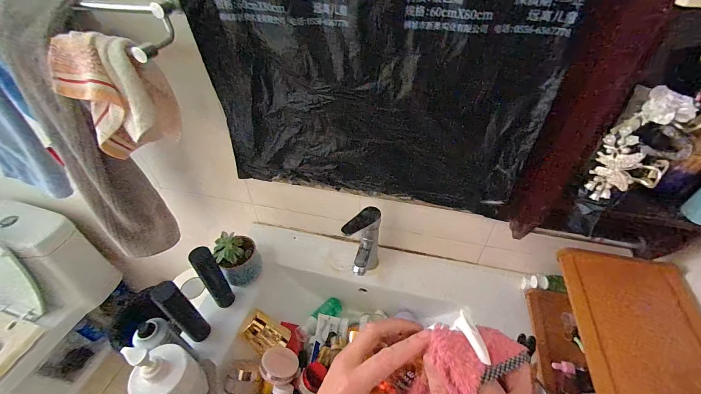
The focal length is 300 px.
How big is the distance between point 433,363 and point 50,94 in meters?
0.68

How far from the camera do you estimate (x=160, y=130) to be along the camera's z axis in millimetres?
505

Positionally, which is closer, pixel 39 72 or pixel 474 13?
pixel 474 13

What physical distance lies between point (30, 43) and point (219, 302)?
1.826 ft

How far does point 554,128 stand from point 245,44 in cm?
50.5

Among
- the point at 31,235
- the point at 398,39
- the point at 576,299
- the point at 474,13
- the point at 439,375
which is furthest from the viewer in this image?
the point at 31,235

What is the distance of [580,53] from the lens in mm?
378

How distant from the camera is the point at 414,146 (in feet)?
1.84

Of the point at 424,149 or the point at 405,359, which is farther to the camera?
the point at 424,149

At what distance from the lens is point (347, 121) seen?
0.55 meters

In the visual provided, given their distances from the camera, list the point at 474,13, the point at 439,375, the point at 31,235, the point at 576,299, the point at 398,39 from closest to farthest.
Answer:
1. the point at 439,375
2. the point at 474,13
3. the point at 398,39
4. the point at 576,299
5. the point at 31,235

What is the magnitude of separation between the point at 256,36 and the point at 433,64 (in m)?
0.28

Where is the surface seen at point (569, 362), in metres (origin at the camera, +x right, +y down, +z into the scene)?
(0.407, 0.308, 0.551)

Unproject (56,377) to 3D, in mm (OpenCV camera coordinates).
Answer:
(-1035, 634, 1042)

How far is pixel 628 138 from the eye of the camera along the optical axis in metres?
0.33

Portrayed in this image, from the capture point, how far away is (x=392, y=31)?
1.408 ft

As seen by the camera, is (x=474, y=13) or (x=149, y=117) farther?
(x=149, y=117)

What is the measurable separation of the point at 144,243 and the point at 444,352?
71.6cm

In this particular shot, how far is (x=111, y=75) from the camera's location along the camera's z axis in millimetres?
436

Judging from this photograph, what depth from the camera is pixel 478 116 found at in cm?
48.8

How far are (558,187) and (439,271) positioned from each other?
0.36 m

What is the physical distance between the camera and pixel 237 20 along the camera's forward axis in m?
0.46

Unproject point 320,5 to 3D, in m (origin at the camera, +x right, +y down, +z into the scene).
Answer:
(-0.044, -0.278, 0.431)
